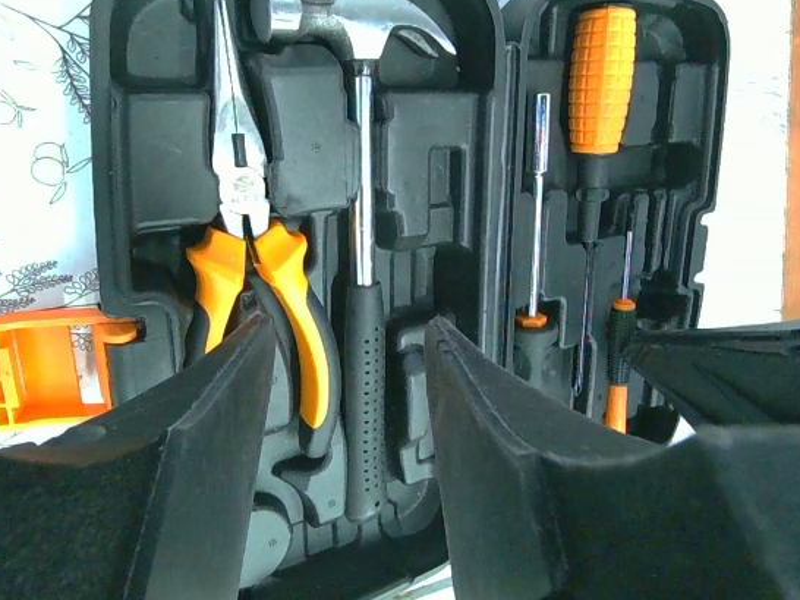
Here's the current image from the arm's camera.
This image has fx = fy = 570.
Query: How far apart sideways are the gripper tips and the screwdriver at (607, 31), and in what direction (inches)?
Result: right 4.3 inches
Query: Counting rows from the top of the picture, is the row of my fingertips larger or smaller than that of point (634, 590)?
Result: smaller
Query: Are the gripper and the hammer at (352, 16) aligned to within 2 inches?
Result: yes
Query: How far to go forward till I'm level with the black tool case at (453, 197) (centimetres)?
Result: 8.0 centimetres
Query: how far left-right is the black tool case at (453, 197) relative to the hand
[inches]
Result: right 1.6 inches
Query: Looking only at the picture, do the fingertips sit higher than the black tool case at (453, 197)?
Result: no
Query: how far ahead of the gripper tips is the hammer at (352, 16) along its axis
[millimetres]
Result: 98 millimetres
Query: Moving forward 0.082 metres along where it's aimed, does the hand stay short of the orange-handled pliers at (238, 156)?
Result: no
